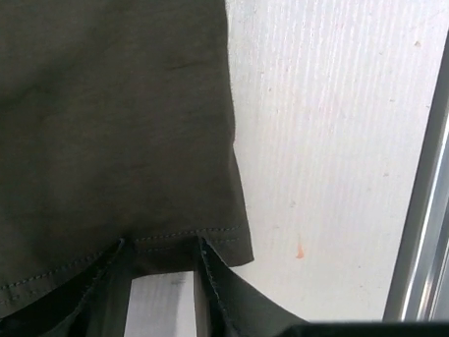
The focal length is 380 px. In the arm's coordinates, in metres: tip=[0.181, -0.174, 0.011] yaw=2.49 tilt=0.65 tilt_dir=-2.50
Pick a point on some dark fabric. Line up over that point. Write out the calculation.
Dark fabric: at (47, 103)
Where the gripper would land: (162, 240)
Gap right in the image ≈ -0.040 m
Gap up in the image ≈ 0.052 m
Image right, in the arm's axes = (cos(yaw), sin(yaw)) = (cos(2.49), sin(2.49)) = (-0.795, 0.606)
Image up, in the arm's axes = (-sin(yaw), cos(yaw)) = (-0.606, -0.795)
Move = gap right × image right + gap up × image up = -0.040 × (-0.795, 0.606) + 0.052 × (-0.606, -0.795) = (0.000, -0.066) m
Target = tip + move = (0.181, -0.174) + (0.000, -0.066) = (0.181, -0.240) m
Length of the move = √(0.000² + (-0.066)²) = 0.066 m
Lined up to begin with (within 0.02 m)? 0.066 ≥ 0.02, so no
